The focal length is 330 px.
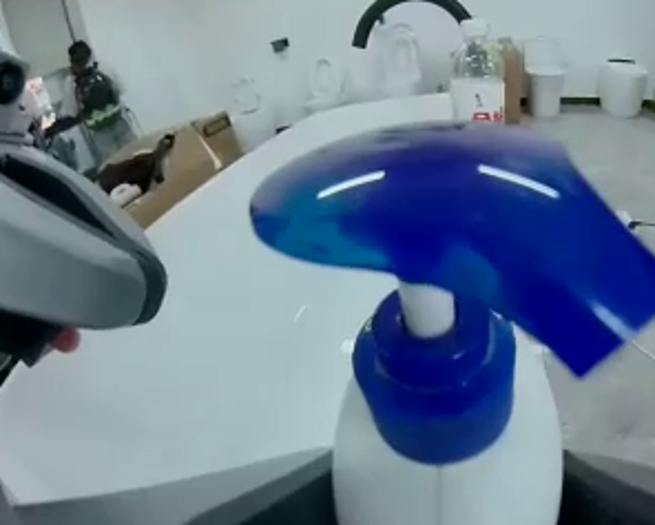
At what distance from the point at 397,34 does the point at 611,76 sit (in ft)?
7.250

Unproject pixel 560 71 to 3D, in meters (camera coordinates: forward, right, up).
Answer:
(2.395, 2.004, 1.882)

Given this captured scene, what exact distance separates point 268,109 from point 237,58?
0.720m

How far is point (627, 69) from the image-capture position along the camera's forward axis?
2.130m

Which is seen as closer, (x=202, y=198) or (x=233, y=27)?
(x=202, y=198)

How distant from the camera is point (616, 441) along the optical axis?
503 mm

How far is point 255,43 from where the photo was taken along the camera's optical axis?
370.0cm

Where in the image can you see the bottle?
(437,477)

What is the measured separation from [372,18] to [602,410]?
0.975m

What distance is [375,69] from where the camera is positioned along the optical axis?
11.245ft

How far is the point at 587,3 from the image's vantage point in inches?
86.47

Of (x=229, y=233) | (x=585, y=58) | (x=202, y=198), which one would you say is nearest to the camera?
(x=229, y=233)

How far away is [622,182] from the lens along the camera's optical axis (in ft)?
4.329

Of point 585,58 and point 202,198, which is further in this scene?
point 585,58

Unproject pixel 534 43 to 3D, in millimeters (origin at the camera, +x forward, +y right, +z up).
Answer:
(2494, 1776, 2193)

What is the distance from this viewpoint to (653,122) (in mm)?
1930

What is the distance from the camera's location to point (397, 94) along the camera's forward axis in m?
3.260

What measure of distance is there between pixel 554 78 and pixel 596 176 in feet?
5.312
